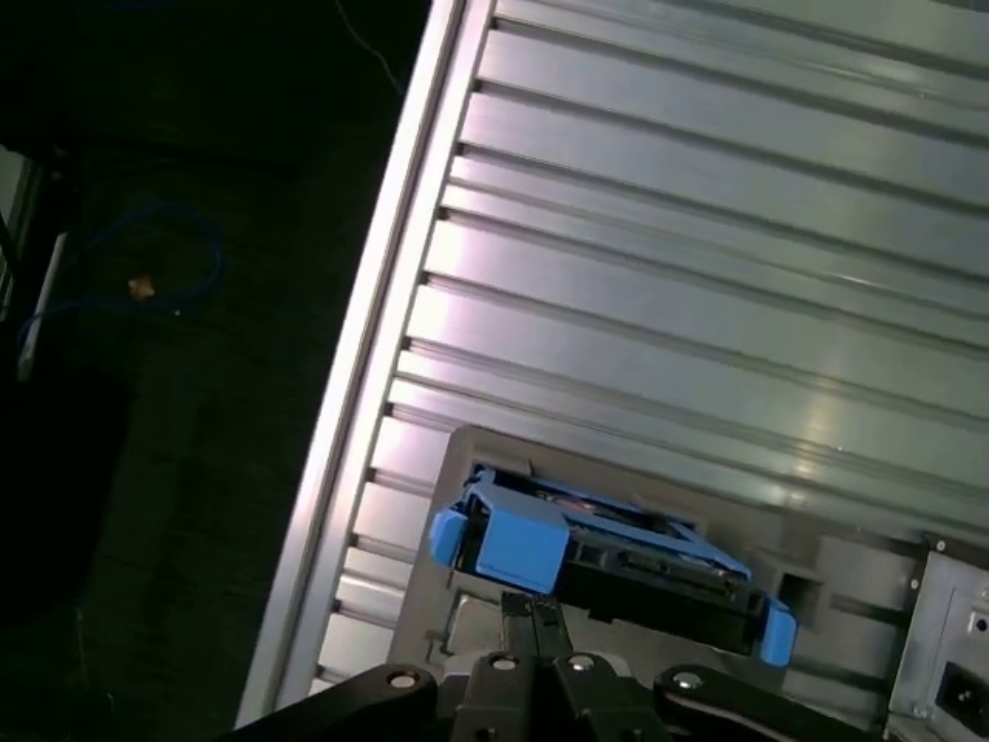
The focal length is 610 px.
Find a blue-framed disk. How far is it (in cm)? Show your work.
Location: (618, 560)
Edge pixels: (441, 510), (793, 616)
Span in pixels = √((793 − 441)² + (616 − 510)²) = 368 px
Physical span ≈ 11.4 cm
Distance = focal length × physical span ÷ span in pixels = 610 × 11.4 ÷ 368 = 18.9 cm
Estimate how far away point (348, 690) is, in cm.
10.3
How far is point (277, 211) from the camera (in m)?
1.184
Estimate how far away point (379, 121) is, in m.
1.186
